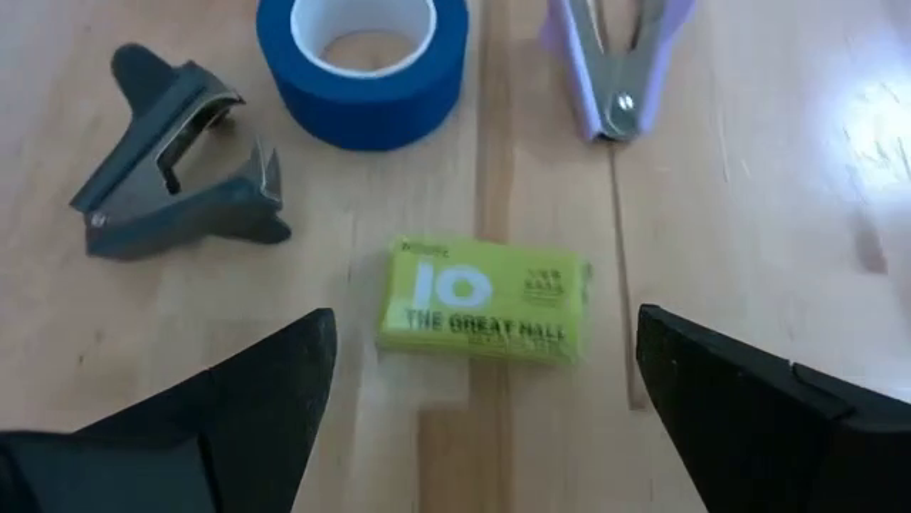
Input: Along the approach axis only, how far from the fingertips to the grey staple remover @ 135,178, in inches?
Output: 0.7 inches
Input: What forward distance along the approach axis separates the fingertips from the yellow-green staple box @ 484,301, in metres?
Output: 0.011 metres
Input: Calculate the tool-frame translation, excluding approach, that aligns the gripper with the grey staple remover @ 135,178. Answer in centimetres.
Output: Left 9.0 centimetres, up 3.3 centimetres
